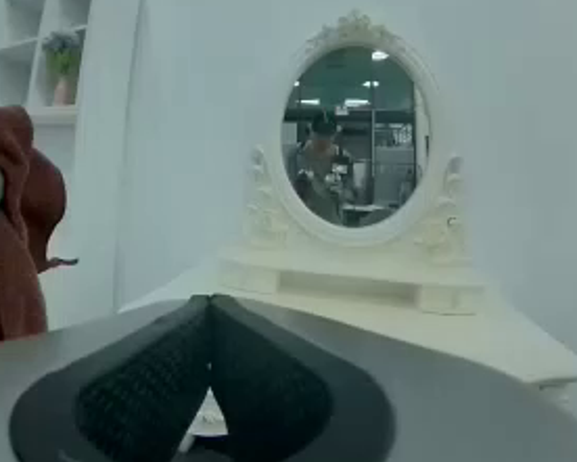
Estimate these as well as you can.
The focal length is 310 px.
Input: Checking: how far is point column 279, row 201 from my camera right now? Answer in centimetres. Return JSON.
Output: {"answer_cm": 97.0}
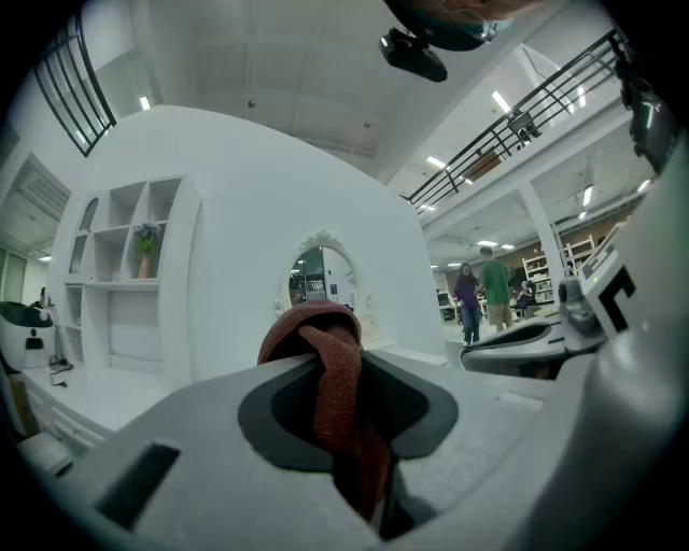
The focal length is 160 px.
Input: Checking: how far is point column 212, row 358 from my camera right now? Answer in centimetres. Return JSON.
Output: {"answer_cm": 69.5}
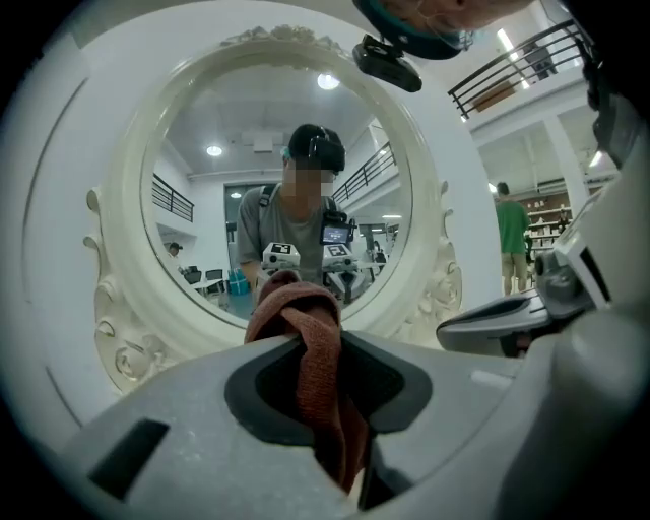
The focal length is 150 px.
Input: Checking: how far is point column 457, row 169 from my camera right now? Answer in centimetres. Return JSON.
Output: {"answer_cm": 32.3}
